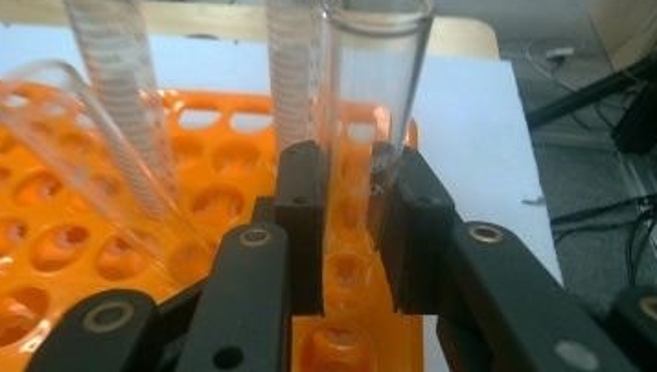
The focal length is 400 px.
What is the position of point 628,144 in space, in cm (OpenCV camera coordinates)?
(86.6, -12.0, 116.9)

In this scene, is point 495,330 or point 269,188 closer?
point 495,330

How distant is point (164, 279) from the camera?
0.104m

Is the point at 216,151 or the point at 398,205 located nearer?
the point at 398,205

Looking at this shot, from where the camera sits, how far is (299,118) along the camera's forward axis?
11.7 centimetres

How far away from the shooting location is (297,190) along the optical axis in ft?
0.269

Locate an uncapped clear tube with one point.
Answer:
(368, 98)

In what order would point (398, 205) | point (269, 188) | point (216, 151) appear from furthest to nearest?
point (216, 151) > point (269, 188) > point (398, 205)

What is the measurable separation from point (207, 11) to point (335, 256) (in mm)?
362

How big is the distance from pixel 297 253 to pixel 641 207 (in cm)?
127.3

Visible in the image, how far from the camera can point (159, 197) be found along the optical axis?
0.110 m

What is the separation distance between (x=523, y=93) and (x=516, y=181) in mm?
1329

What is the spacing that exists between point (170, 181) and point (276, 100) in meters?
0.039

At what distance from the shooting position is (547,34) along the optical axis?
5.371 feet

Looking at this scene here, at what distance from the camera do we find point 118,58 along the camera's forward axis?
0.094m

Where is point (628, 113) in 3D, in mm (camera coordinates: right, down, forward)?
(851, -207, 1148)

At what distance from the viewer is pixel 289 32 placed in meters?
0.102

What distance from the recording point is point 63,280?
115 millimetres
